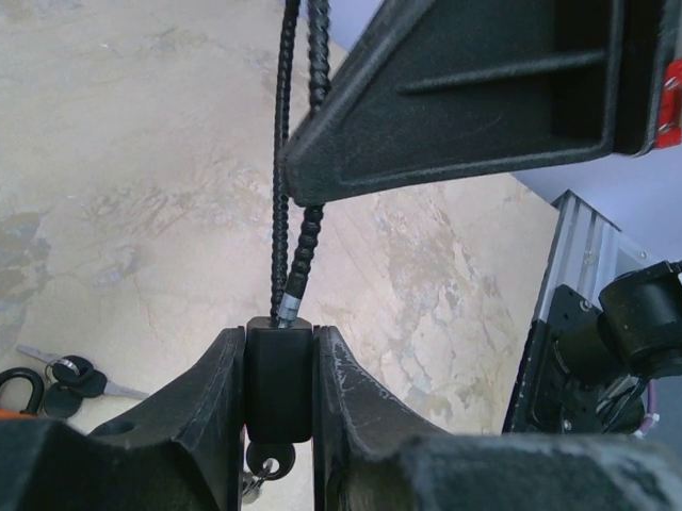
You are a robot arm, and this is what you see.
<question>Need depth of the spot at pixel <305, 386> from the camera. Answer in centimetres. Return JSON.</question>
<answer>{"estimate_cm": 12.5}</answer>
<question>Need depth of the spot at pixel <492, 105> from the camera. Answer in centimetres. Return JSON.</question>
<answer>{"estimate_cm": 12.1}</answer>
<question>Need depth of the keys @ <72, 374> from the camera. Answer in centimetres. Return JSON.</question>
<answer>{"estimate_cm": 28.8}</answer>
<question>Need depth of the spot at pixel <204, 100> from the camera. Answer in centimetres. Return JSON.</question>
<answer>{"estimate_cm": 49.6}</answer>
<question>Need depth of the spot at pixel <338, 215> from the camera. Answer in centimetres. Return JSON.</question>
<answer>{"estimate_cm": 49.0}</answer>
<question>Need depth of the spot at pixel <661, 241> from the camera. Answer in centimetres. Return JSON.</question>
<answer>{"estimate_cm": 69.3}</answer>
